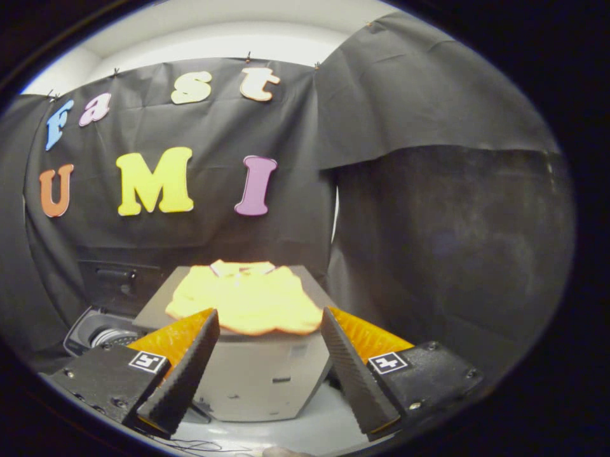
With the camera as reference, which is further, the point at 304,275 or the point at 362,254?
the point at 362,254

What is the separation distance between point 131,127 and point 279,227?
872 millimetres

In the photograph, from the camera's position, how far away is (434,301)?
1.478 feet

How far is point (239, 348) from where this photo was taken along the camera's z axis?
0.863 ft

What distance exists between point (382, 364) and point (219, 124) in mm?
915

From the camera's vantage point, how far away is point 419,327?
0.490 metres

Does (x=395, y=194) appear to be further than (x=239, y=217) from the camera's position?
No

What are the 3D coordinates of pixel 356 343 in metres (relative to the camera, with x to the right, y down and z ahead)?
(0.032, 0.074, 0.097)

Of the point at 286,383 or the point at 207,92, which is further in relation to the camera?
the point at 207,92

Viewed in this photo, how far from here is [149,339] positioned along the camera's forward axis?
0.233ft

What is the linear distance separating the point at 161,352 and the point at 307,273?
0.472m

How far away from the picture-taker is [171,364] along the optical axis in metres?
0.057

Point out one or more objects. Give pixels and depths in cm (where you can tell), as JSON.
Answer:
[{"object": "black cloth wall", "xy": [244, 190], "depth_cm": 80.3}, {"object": "floor", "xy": [320, 431]}, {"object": "yellow garment", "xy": [247, 298], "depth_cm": 33.5}, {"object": "grey box-shaped stand", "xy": [250, 381], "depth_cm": 28.5}]

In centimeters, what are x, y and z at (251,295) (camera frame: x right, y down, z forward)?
(-9.5, 14.1, 34.6)

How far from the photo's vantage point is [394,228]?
0.591 m

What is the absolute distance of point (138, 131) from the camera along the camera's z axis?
0.544m

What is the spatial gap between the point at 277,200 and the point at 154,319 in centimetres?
71.1

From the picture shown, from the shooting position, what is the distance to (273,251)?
89.2 centimetres
